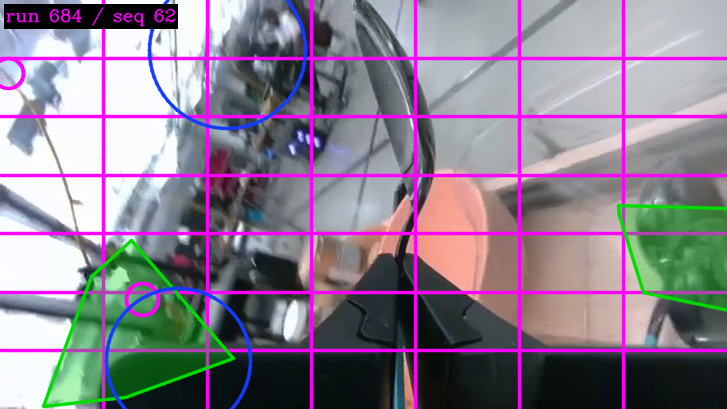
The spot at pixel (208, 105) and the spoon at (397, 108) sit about 4.64 m from each other.
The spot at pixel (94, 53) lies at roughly 3.52 m from the camera.
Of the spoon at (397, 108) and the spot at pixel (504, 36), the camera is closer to the spoon at (397, 108).
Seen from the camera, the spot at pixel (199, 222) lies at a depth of 4.27 m.
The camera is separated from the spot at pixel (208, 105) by 4.22 m.
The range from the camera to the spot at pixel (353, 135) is 3.88 m.
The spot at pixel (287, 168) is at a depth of 5.30 m.
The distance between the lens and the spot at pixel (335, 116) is 4.90 m.
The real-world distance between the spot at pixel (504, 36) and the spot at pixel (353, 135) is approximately 2.12 m.
